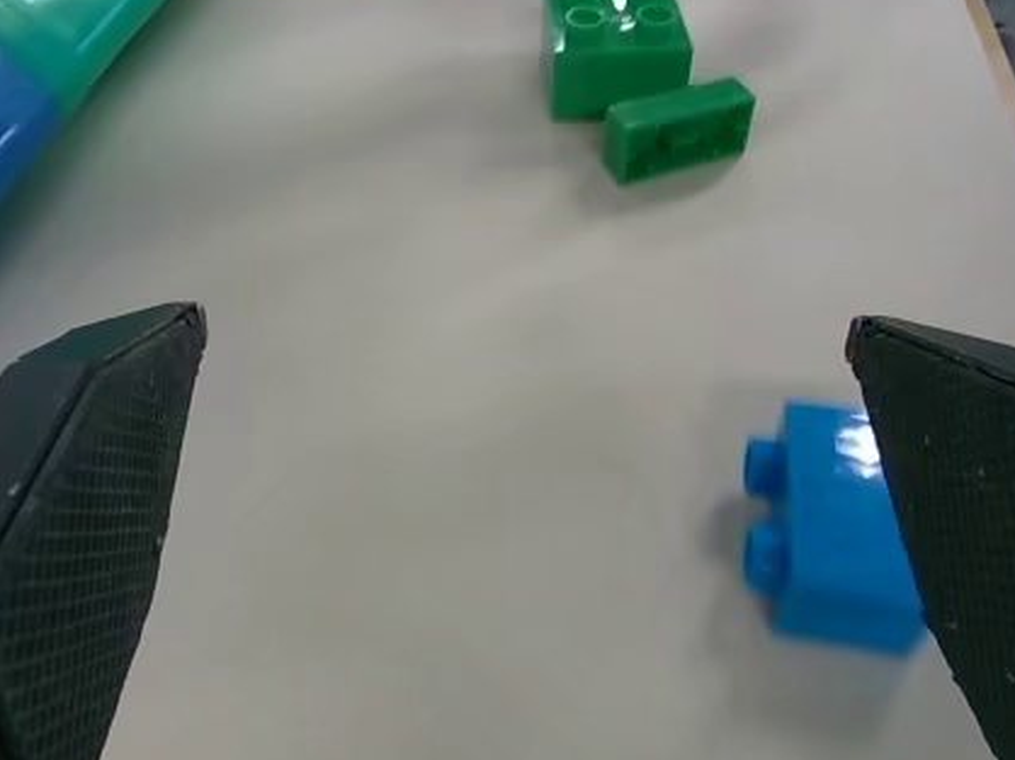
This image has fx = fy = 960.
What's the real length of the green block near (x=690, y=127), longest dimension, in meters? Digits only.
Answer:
0.034
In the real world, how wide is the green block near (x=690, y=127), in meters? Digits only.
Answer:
0.017
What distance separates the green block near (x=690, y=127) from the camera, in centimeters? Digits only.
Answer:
20.8
